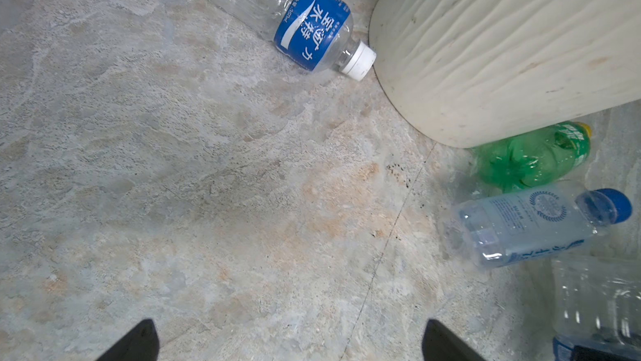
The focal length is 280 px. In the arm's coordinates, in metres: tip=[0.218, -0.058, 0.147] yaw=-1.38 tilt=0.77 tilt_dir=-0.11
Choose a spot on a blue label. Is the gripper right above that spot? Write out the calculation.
Blue label: pixel (315, 16)
Where the gripper would land: (240, 285)
Offset right in the picture ≈ 0.050 m
Offset up in the picture ≈ 0.207 m
Picture right, in the arm's axes = (cos(yaw), sin(yaw)) = (cos(-1.38), sin(-1.38)) = (0.190, -0.982)
Picture up, in the arm's axes = (-sin(yaw), cos(yaw)) = (0.982, 0.190)
Move = offset right × picture right + offset up × picture up = 0.050 × (0.190, -0.982) + 0.207 × (0.982, 0.190) = (0.213, -0.010) m
Goal = tip + move = (0.218, -0.058) + (0.213, -0.010) = (0.431, -0.068) m
Distance to move = √(0.213² + (-0.010)²) = 0.213 m
Lined up (within 0.02 m)? 0.213 ≥ 0.02, so no
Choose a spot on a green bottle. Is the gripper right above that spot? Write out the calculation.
Green bottle: pixel (523, 161)
Where the gripper would land: (240, 285)
Offset right in the picture ≈ 0.278 m
Offset up in the picture ≈ 0.106 m
Picture right, in the arm's axes = (cos(yaw), sin(yaw)) = (cos(-1.38), sin(-1.38)) = (0.190, -0.982)
Picture up, in the arm's axes = (-sin(yaw), cos(yaw)) = (0.982, 0.190)
Move = offset right × picture right + offset up × picture up = 0.278 × (0.190, -0.982) + 0.106 × (0.982, 0.190) = (0.157, -0.253) m
Goal = tip + move = (0.218, -0.058) + (0.157, -0.253) = (0.375, -0.311) m
Distance to move = √(0.157² + (-0.253)²) = 0.298 m
Lined up (within 0.02 m)? 0.298 ≥ 0.02, so no
